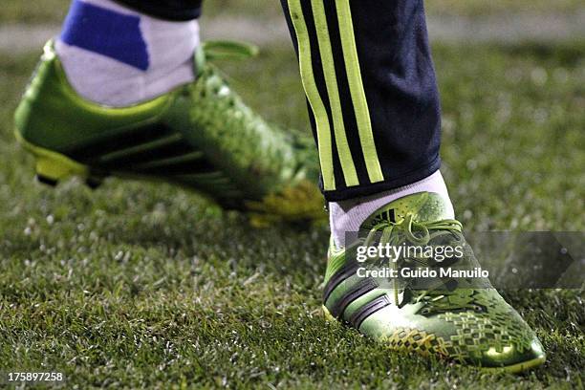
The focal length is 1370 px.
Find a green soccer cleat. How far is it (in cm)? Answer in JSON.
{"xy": [173, 140], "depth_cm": 133.8}
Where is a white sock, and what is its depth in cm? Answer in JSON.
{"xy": [373, 203], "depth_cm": 110.2}
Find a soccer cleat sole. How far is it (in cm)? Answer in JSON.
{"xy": [489, 370], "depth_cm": 101.8}
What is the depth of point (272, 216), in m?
1.388
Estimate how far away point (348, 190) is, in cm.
108.7
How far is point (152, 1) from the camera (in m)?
1.299
